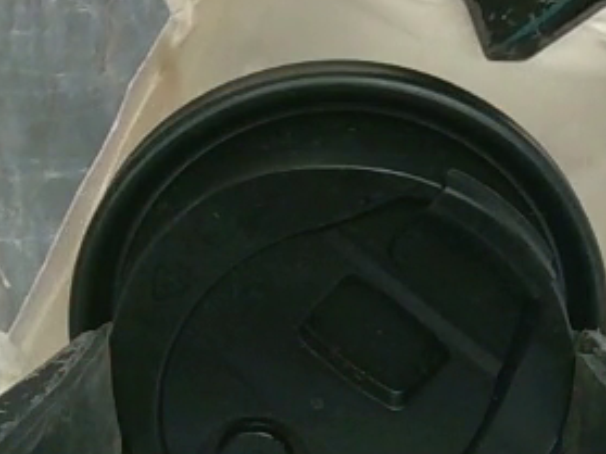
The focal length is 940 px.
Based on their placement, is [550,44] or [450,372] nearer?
[450,372]

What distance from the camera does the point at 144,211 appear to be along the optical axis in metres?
0.14

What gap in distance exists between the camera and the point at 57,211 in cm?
42.6

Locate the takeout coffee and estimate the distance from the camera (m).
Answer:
(337, 337), 0.142 m

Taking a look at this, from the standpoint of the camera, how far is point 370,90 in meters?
0.14

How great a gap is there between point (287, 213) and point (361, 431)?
37 mm

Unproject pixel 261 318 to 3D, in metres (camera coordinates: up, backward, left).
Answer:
(-0.014, -0.140, 0.006)

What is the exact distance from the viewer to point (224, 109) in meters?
0.14

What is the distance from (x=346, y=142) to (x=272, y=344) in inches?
1.26

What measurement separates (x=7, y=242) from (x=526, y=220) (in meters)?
0.32

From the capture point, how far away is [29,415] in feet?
0.34

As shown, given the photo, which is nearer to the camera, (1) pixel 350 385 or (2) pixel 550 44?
(1) pixel 350 385

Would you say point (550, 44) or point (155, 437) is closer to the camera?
point (155, 437)

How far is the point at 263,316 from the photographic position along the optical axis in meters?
0.14

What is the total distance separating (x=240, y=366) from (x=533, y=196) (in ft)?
0.17

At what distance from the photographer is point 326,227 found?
135 millimetres

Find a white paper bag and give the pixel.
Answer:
(396, 5)

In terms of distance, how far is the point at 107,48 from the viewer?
0.44 meters

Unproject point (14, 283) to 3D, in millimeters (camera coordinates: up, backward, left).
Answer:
(-25, -417, 125)
